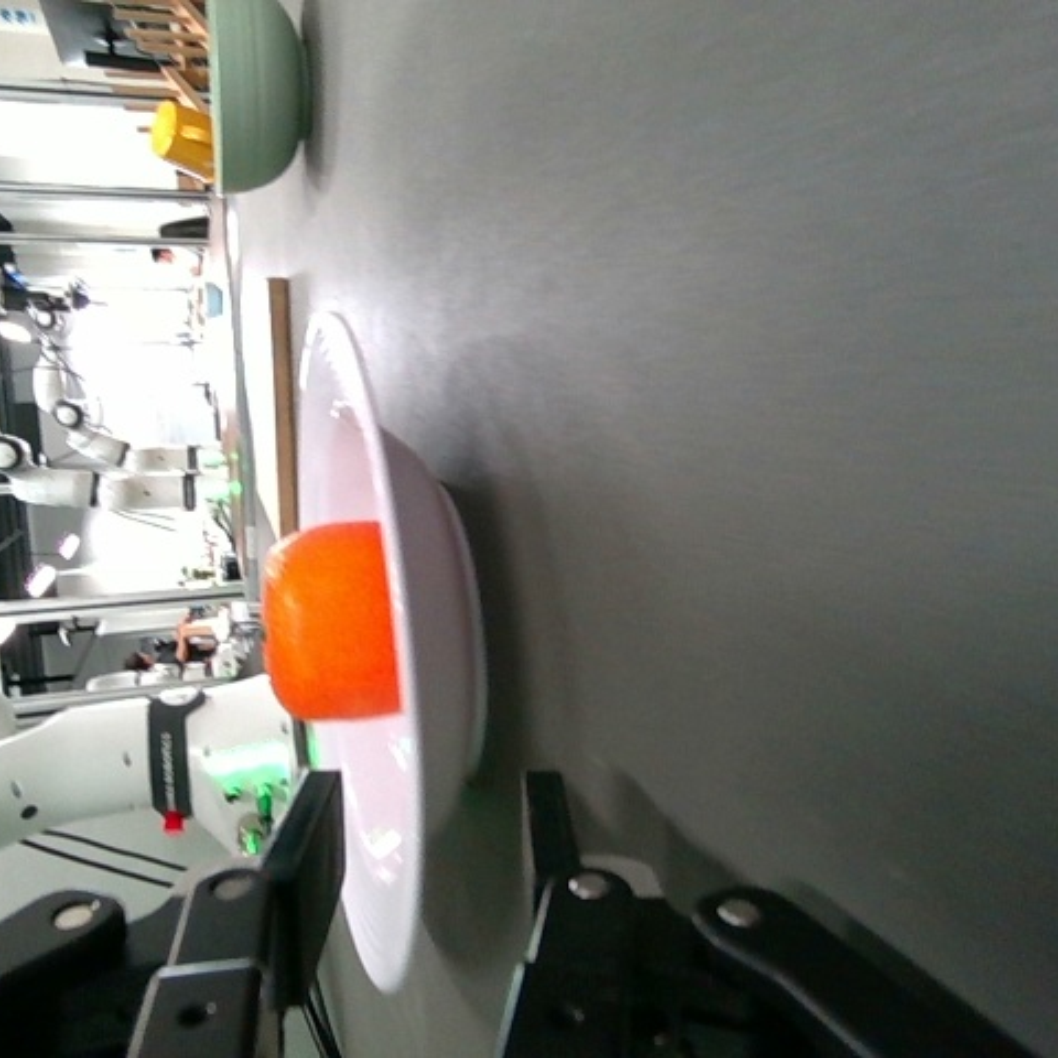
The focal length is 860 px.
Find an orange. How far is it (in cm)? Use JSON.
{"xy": [331, 649], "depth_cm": 24.6}
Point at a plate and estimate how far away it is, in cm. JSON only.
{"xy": [444, 684], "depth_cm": 21.4}
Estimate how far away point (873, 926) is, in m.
0.10
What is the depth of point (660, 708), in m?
0.15
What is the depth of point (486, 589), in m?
0.24
